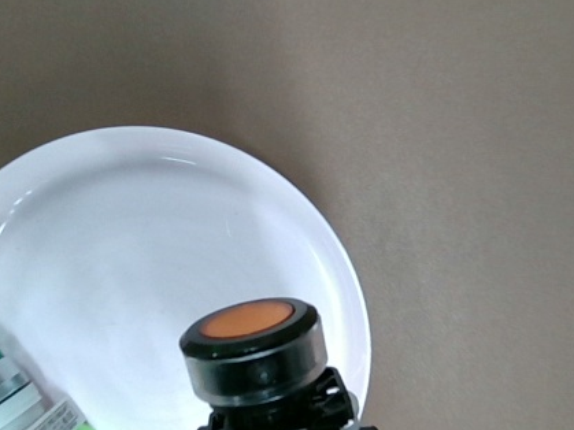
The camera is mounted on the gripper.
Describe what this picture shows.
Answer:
A shiny white plate rests on a plain brownish-grey surface, with a black device with an orange circular top in front of it and part of a small labelled item at the lower left.
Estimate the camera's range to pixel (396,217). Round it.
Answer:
About 0.23 m.
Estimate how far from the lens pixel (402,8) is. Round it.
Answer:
About 0.22 m.
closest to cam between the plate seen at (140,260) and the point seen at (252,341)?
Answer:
The point seen at (252,341).
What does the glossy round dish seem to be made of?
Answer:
Glazed ceramic or similar
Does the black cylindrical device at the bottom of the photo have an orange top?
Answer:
Yes, it does.
